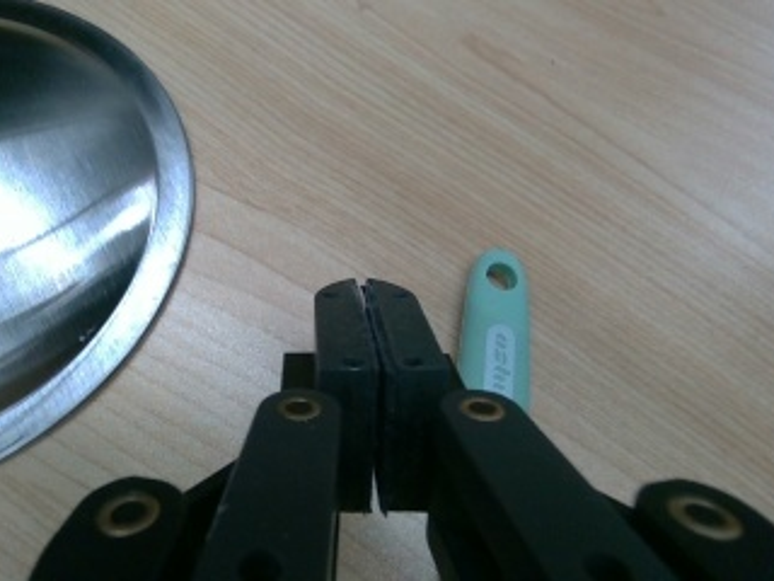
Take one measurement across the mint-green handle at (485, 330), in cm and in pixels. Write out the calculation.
True span ≈ 1.6 cm
Edge pixels: (460, 330), (528, 330)
Apparent span = 528 − 460 = 68 px
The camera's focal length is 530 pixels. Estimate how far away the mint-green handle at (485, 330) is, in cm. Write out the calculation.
Depth = focal length × true span ÷ apparent span = 530 × 1.6 ÷ 68 = 12.5 cm
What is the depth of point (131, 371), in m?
0.126
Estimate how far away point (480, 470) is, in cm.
5.8
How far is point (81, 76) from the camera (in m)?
0.153
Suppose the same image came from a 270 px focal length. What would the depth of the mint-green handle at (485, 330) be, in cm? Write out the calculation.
Depth = focal length × true span ÷ apparent span = 270 × 1.6 ÷ 68 = 6.4 cm
